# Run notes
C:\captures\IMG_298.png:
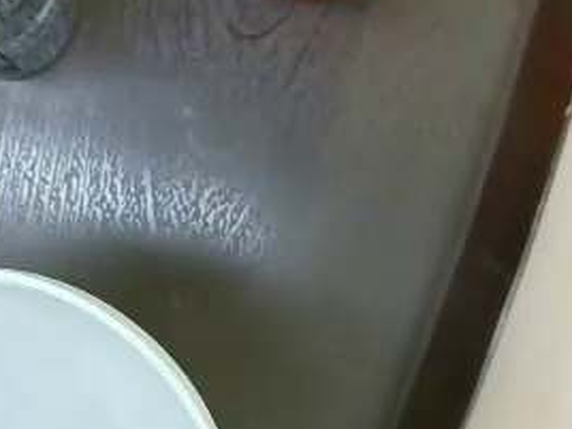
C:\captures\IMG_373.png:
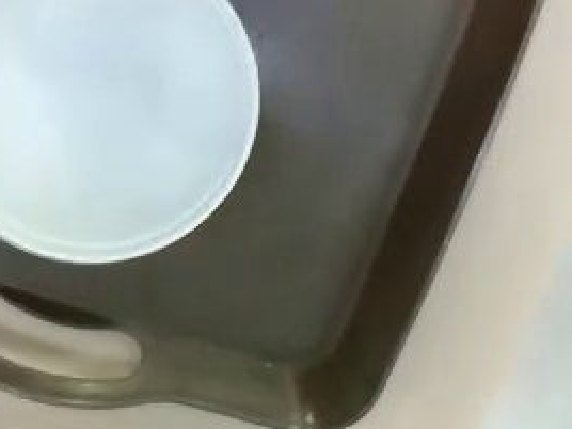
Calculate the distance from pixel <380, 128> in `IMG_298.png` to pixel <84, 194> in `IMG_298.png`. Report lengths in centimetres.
12.1 centimetres
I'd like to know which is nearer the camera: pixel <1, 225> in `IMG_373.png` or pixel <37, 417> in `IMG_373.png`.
pixel <1, 225> in `IMG_373.png`
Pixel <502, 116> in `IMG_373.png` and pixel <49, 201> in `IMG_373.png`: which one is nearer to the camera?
pixel <49, 201> in `IMG_373.png`
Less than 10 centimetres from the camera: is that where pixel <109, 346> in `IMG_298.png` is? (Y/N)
N
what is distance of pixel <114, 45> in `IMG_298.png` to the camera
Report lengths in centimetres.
29.4 centimetres
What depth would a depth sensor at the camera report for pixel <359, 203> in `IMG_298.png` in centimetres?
31.1 centimetres
